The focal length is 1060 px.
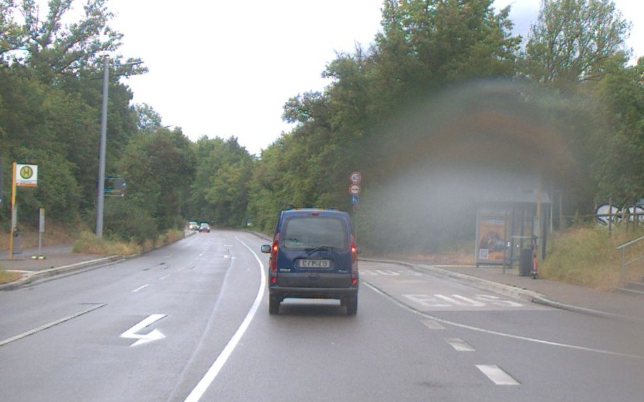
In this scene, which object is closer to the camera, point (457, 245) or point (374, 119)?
point (457, 245)

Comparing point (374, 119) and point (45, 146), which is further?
point (45, 146)

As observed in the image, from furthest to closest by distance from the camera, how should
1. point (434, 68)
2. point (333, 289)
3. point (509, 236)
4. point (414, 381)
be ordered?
1. point (434, 68)
2. point (509, 236)
3. point (333, 289)
4. point (414, 381)

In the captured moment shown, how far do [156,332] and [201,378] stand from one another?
4448 mm

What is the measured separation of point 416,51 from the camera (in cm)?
5871

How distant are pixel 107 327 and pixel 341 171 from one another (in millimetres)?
47577

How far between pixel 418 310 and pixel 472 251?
2584 centimetres

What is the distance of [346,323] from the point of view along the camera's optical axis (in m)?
17.3

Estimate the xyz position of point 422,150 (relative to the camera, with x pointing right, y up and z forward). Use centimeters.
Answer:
(531, 253, 5582)

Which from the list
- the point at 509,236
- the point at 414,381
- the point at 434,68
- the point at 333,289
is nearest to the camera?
the point at 414,381

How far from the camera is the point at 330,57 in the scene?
194ft

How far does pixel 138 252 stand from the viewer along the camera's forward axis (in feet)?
173

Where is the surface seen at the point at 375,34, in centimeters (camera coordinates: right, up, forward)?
(320, 944, 6316)

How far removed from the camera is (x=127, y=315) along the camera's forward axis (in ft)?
58.7

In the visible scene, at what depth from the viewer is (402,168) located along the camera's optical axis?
54.7 meters

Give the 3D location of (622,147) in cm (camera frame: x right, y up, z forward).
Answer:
(813, 138, 2829)

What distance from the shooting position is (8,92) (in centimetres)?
6893

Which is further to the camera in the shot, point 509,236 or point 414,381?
point 509,236

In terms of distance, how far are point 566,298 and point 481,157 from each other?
30837 millimetres

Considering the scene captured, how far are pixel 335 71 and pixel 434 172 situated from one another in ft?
25.3

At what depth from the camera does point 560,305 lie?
835 inches

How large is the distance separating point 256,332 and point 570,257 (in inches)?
716

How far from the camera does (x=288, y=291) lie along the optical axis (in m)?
18.0
